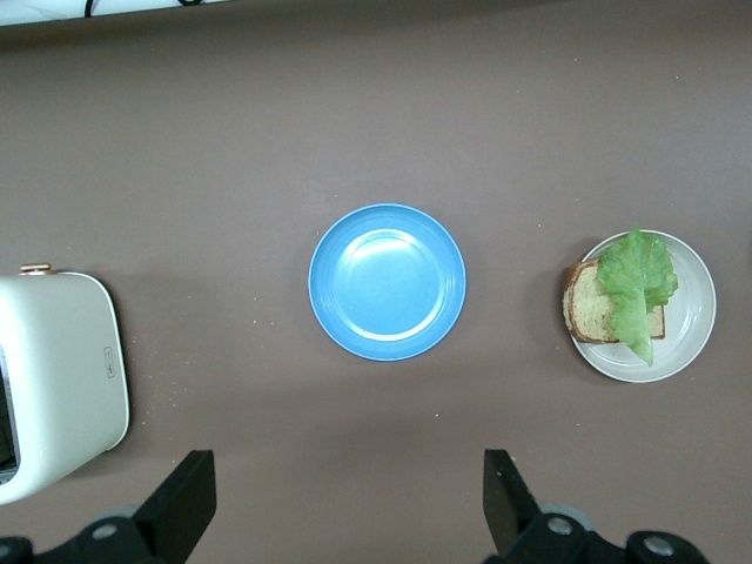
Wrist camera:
width check, the blue plate vs 400 millimetres: is it wider
Return a boolean.
false

Which object has the greater depth, the toaster or the blue plate?
the blue plate

